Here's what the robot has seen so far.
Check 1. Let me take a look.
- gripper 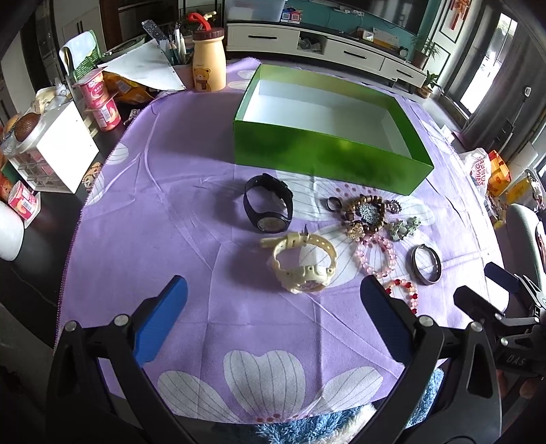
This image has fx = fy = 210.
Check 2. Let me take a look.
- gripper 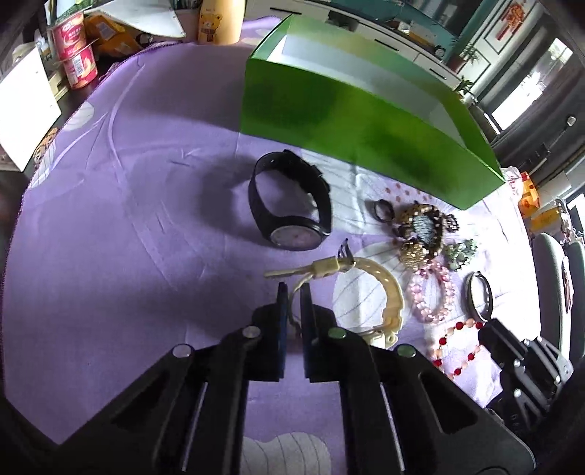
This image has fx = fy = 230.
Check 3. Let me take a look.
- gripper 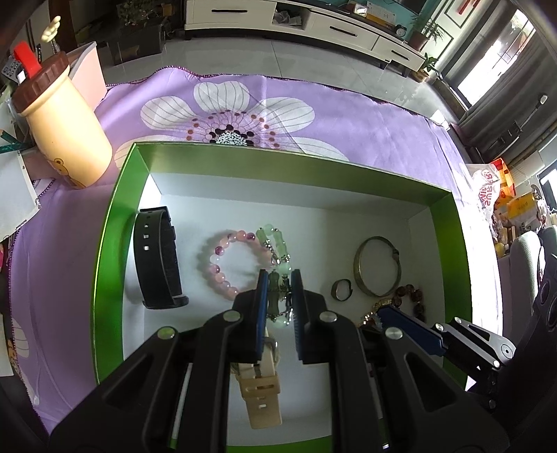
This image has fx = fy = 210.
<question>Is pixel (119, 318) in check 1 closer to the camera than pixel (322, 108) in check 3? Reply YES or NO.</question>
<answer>YES</answer>
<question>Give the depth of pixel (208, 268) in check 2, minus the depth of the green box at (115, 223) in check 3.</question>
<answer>3.1 centimetres</answer>
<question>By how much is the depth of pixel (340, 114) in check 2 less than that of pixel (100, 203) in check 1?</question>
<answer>7.3 centimetres</answer>
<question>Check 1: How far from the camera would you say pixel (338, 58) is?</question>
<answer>approximately 142.6 centimetres</answer>
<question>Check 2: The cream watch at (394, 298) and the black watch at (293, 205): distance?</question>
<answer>approximately 9.4 centimetres</answer>
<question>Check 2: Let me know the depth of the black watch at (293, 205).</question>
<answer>approximately 16.1 centimetres</answer>
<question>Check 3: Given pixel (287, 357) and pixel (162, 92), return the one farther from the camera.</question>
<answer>pixel (162, 92)</answer>
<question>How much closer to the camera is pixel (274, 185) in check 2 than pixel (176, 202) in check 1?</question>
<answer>7.2 centimetres</answer>
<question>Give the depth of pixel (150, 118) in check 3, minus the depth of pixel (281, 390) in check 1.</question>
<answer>5.6 centimetres</answer>
